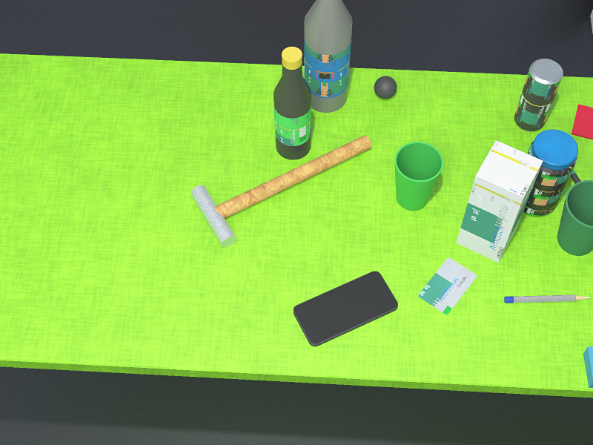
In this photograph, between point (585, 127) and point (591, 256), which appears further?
point (585, 127)

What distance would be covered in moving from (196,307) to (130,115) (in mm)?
391

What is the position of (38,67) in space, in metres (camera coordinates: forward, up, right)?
(1.655, 0.278, -0.463)

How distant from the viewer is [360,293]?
1.413 m

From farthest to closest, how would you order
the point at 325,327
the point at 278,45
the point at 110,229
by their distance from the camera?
the point at 278,45 > the point at 110,229 > the point at 325,327

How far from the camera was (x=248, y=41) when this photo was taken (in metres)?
2.594

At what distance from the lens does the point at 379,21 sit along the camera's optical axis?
263.0 centimetres

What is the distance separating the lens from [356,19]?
2633 millimetres

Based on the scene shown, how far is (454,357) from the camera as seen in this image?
1367 mm

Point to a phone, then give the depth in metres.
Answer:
(345, 308), 1.399 metres

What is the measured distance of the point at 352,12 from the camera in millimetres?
2646

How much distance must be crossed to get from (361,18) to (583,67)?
63.1 centimetres

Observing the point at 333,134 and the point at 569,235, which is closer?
the point at 569,235

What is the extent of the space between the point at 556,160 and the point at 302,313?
1.447 ft

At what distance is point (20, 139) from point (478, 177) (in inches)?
30.72

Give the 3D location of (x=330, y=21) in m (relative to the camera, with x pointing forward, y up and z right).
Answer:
(1.421, 0.310, 0.052)

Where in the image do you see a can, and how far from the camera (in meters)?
[538,94], 1.487 meters

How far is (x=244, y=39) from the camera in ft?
8.522

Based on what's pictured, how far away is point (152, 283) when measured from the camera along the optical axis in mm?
1432
